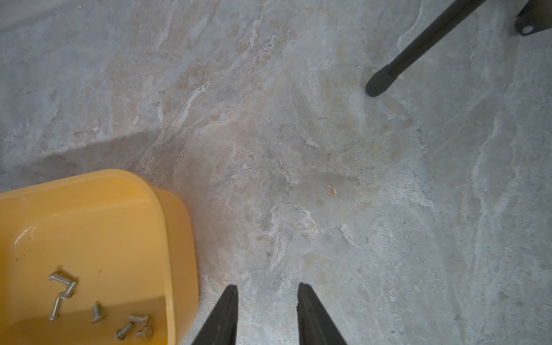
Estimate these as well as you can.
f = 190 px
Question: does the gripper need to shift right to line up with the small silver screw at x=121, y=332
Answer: nope

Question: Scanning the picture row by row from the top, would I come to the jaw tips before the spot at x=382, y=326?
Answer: Yep.

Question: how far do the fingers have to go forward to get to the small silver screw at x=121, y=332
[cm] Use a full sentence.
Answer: For the fingertips to be even with the small silver screw at x=121, y=332, the arm must advance 5.1 centimeters.

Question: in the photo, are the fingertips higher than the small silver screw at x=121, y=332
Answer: Yep.

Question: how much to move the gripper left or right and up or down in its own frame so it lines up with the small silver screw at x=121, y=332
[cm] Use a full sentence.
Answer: Aligning the claw with the small silver screw at x=121, y=332 in the end effector's frame takes 15.3 centimeters to the left and 13.2 centimeters down.

